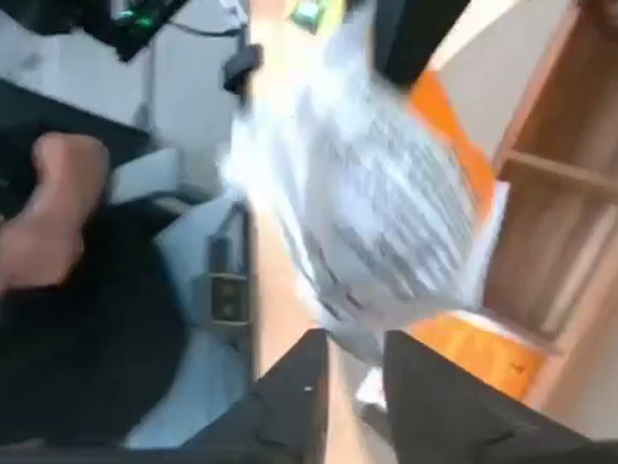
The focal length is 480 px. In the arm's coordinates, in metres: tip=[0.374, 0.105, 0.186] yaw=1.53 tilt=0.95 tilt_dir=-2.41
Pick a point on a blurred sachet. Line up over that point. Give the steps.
Blurred sachet: at (385, 222)
Going straight down, the gripper lands at: (570, 373)
Gap right in the image ~ 0.009 m, ignoring height (the point only appears left of the landing spot because of the viewpoint)
Gap up in the image ~ 0.028 m
Image right, in the arm's axes = (cos(yaw), sin(yaw)) = (cos(1.53), sin(1.53)) = (0.041, 0.999)
Image up, in the arm's axes = (-sin(yaw), cos(yaw)) = (-0.999, 0.041)
Move = gap right * image right + gap up * image up = 0.009 * (0.041, 0.999) + 0.028 * (-0.999, 0.041) = (-0.028, 0.010) m
Goal = tip + move = (0.374, 0.105) + (-0.028, 0.010) = (0.346, 0.115) m
Distance to move = sqrt((-0.028)**2 + 0.010**2) = 0.030 m
Lined up before moving (within 0.02 m)? 0.030 >= 0.02, so no
